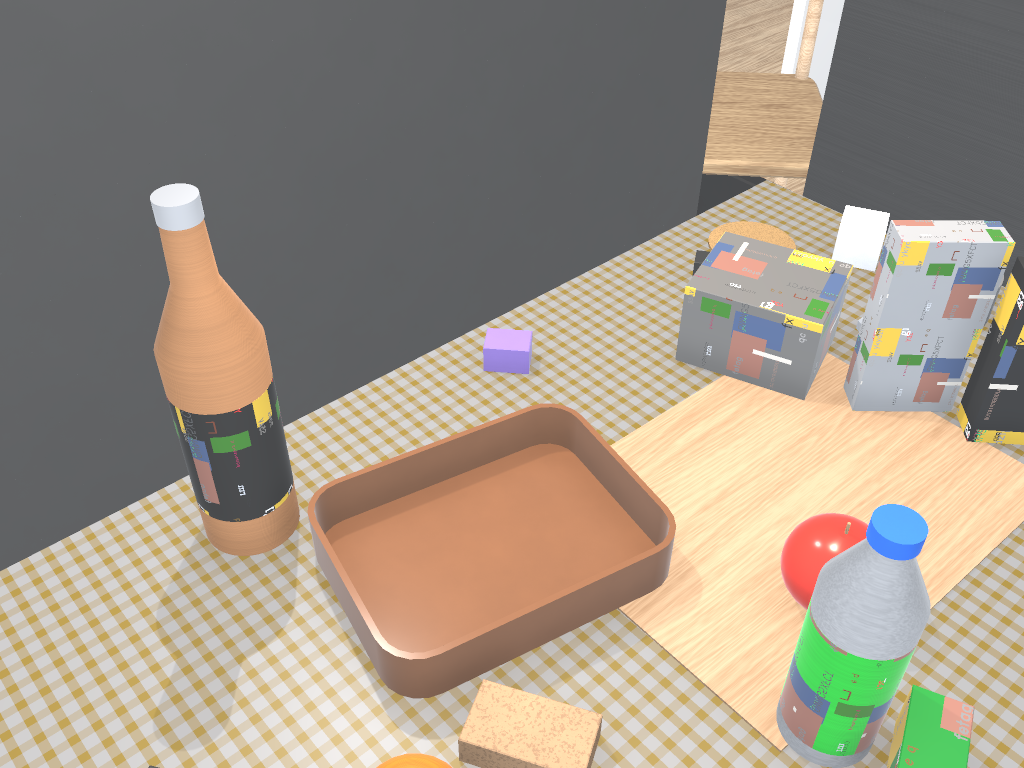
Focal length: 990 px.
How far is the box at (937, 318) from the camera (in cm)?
84.6
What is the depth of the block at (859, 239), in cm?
109.1
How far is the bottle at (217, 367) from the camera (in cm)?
66.3
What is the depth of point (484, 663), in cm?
69.4
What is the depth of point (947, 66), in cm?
114.1
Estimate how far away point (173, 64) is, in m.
0.782
